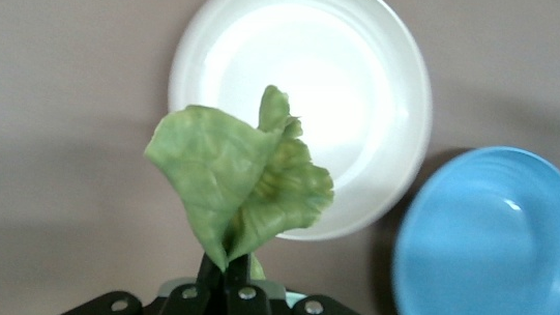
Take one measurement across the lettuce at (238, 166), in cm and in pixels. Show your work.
Actual size ≈ 4.6 cm
Edge pixels: (206, 106), (275, 235)
Size in pixels = √((275 - 206)² + (235 - 106)²) = 146 px
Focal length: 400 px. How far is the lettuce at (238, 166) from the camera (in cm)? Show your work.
Depth = focal length × actual size / size in pixels = 400 × 4.6 / 146 = 12.6 cm
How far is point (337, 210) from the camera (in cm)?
29.9
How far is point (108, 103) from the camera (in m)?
0.274
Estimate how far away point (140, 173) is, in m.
0.277
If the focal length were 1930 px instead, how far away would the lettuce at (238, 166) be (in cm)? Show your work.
Depth = focal length × actual size / size in pixels = 1930 × 4.6 / 146 = 60.8 cm
